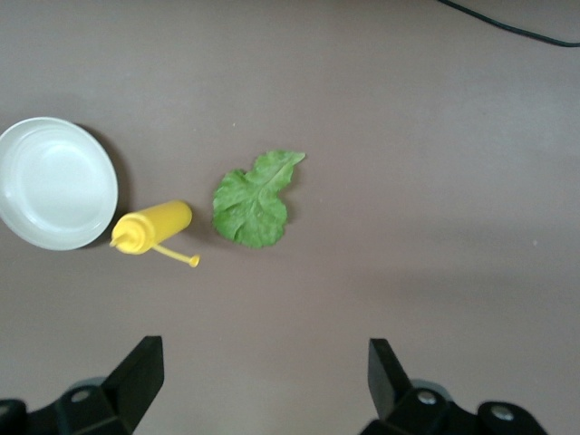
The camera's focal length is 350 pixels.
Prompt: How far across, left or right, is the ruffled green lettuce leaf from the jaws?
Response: 4.3 cm to the left

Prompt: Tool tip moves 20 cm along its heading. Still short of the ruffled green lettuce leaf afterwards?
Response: Yes

